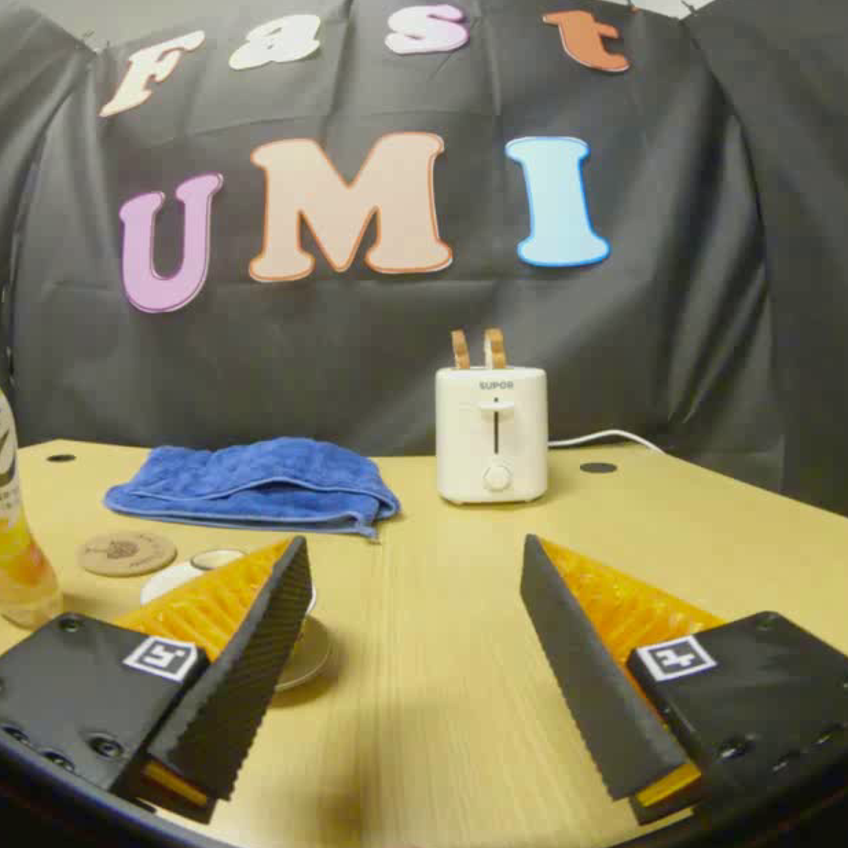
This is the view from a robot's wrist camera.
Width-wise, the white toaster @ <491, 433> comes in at 12.5cm.
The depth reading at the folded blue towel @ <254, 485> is 44.2cm.
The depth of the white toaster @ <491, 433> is 47.2cm.
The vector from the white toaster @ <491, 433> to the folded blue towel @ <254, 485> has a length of 27.0cm.
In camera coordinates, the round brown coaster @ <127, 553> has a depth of 29.2cm.
